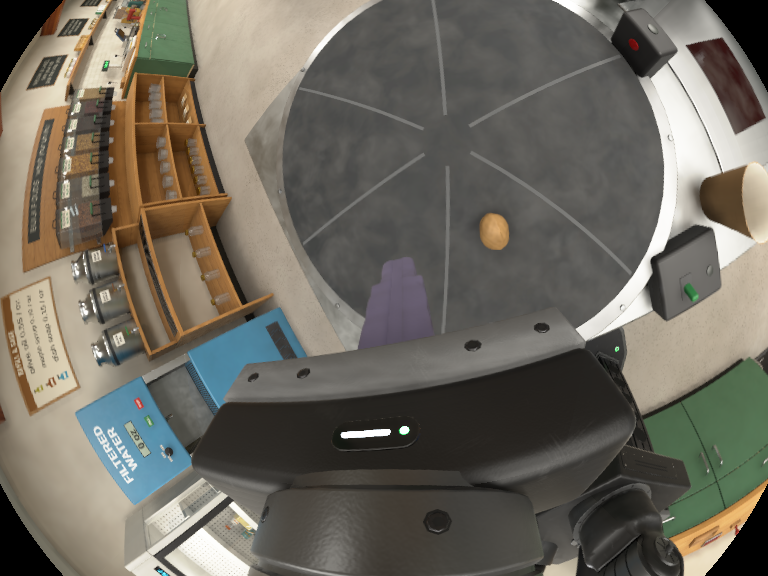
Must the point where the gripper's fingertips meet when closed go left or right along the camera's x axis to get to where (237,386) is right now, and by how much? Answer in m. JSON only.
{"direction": "left", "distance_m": 0.062}

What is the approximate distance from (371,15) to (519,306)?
43.2 centimetres

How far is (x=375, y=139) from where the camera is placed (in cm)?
27.8

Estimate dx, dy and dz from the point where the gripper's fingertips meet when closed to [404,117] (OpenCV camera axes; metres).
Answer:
(0.011, -0.187, 0.069)

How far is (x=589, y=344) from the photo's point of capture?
791mm

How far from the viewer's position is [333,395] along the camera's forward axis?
0.063m

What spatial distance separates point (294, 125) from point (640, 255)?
0.480m

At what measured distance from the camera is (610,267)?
0.655 feet

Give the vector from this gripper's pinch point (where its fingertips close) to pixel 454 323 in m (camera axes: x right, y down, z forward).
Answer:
(0.073, 0.053, 0.119)

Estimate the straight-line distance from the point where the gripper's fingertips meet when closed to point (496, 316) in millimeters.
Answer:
154

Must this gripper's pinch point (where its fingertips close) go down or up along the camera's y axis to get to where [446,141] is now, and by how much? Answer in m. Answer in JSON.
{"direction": "up", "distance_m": 0.148}

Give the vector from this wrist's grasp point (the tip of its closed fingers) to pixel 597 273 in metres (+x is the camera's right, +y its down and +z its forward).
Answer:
(0.213, -0.005, 0.024)

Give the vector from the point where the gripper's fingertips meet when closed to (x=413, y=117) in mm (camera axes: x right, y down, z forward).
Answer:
(21, -184, 65)

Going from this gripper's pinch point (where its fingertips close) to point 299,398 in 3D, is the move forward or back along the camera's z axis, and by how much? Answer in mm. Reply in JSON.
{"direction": "back", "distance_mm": 121}

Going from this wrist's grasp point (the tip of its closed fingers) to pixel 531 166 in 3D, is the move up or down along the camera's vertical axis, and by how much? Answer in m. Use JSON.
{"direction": "up", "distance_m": 0.113}

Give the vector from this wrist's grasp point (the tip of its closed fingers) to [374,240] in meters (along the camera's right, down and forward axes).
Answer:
(-0.024, -0.049, 0.135)

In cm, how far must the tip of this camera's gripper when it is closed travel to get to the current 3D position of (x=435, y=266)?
12.0

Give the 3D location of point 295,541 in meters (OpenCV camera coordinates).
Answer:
(-0.013, 0.037, 0.024)

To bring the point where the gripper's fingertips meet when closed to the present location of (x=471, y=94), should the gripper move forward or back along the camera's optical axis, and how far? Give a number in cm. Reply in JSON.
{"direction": "forward", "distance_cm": 2.8}

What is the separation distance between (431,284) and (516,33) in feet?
1.066
